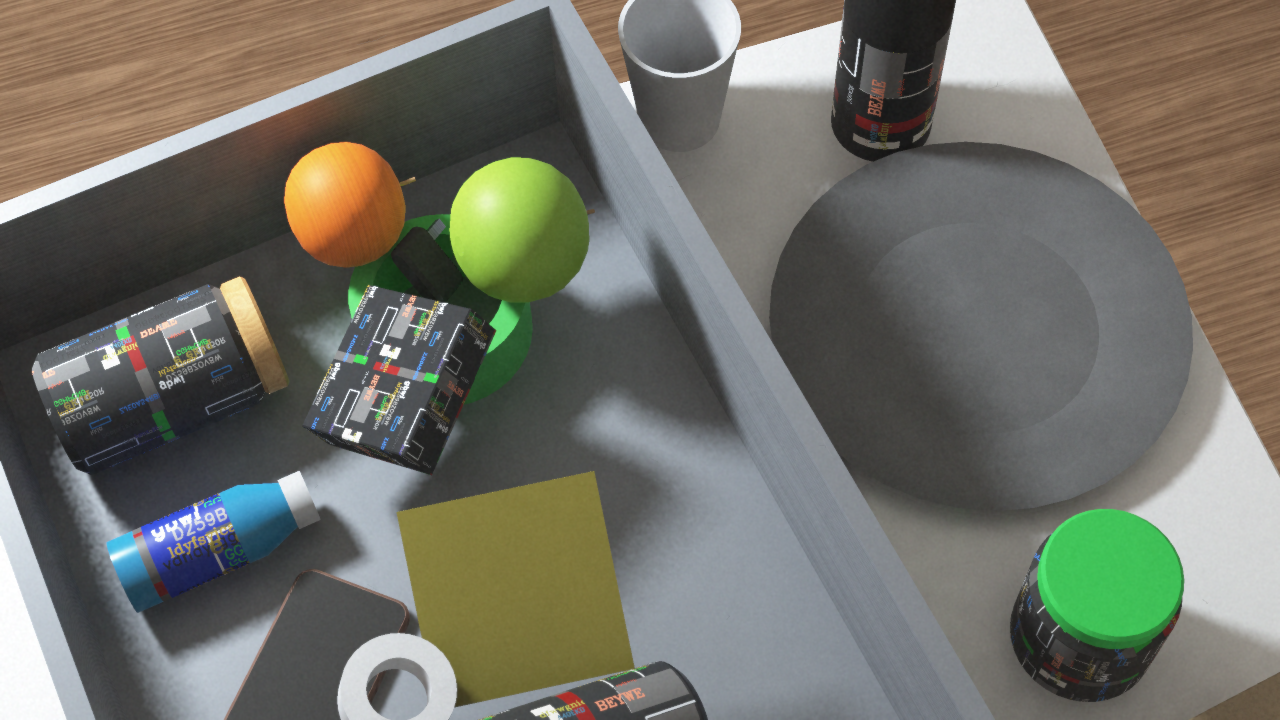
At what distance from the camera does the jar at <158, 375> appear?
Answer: 109.3 centimetres
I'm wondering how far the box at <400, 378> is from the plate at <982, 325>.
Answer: 35.1 centimetres
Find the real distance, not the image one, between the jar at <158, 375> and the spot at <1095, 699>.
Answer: 54.0 centimetres
